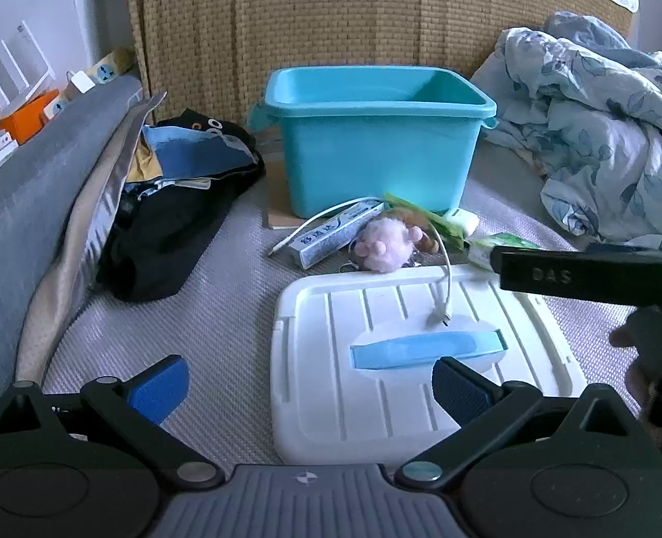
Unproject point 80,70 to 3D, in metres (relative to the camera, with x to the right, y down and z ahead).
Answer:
(-0.484, -0.391, 0.564)

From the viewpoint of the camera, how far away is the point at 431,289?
1.181 ft

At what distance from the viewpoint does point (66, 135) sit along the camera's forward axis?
1.198 ft

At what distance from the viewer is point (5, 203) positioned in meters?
0.245

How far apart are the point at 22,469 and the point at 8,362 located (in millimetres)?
286

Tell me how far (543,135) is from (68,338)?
26.91 inches

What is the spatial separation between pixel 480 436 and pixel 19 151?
48.7 cm

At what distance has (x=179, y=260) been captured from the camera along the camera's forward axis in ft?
1.245

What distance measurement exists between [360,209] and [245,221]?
0.147 meters

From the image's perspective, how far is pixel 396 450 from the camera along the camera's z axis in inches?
9.45

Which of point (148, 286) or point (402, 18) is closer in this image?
point (148, 286)

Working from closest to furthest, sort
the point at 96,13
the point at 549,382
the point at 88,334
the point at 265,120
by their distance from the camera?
1. the point at 549,382
2. the point at 88,334
3. the point at 265,120
4. the point at 96,13

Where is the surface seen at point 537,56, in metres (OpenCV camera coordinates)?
(0.308, -0.309, 0.446)

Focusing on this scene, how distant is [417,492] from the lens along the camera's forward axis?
56mm

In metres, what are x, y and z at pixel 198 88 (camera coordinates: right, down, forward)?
(-0.236, -0.328, 0.616)

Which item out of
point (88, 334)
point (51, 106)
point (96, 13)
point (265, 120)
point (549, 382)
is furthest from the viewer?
point (96, 13)

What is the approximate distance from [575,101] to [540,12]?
349mm

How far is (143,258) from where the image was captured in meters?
0.343

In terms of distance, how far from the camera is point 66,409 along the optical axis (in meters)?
0.074

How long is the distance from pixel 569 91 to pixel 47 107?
0.833 metres

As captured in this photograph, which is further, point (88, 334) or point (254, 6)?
point (254, 6)

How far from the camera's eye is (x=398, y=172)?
1.408 feet

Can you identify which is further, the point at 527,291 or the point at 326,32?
the point at 326,32
